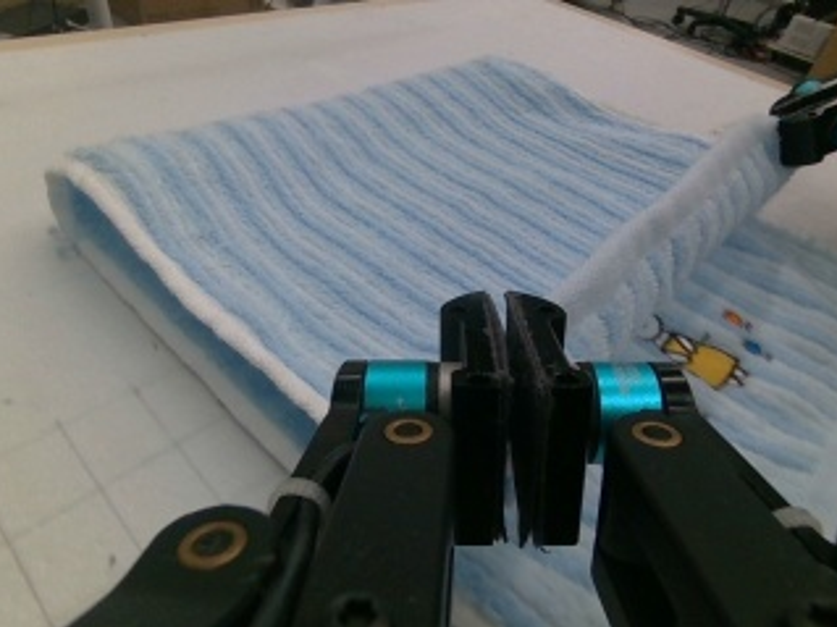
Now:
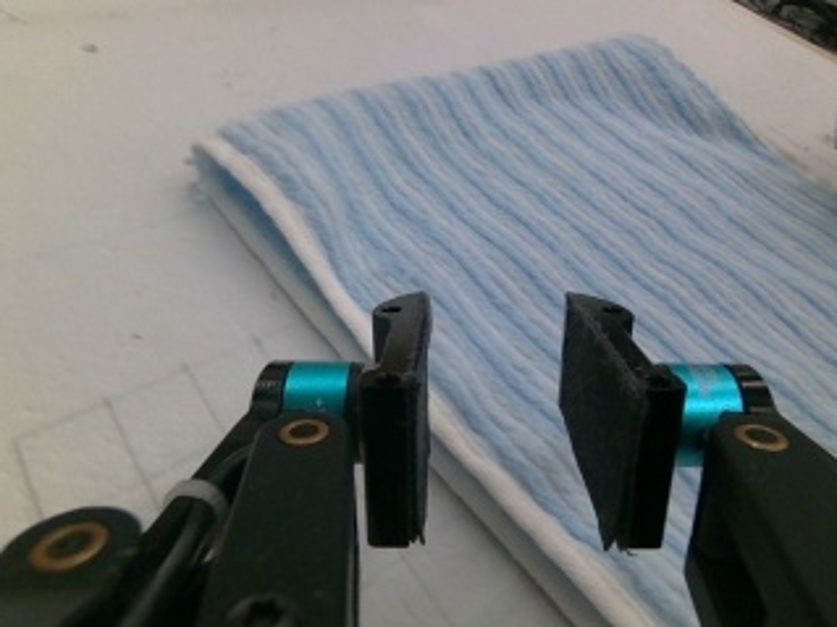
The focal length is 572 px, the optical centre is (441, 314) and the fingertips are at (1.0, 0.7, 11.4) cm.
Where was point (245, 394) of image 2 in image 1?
[120, 443]
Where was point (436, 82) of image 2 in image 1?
[300, 112]
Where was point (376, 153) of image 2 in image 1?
[247, 181]
